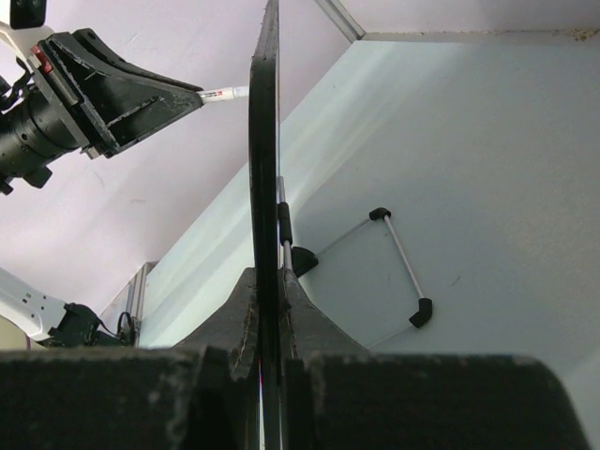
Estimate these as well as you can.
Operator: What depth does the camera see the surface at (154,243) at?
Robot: Approximately 98.9 cm
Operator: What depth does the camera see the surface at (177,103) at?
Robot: Approximately 33.2 cm
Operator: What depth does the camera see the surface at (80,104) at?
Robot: Approximately 31.8 cm
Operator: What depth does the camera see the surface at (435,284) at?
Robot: Approximately 34.3 cm
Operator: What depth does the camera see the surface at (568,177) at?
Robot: Approximately 31.8 cm
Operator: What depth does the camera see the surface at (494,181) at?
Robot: Approximately 36.7 cm
